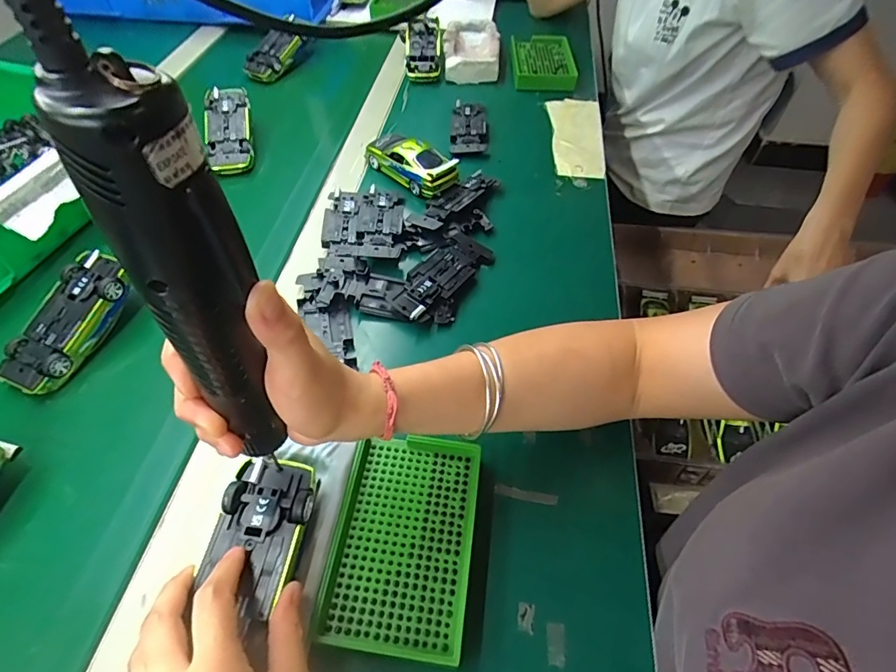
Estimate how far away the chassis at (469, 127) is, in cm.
65.6
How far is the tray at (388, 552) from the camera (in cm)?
33.2
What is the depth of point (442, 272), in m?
0.47
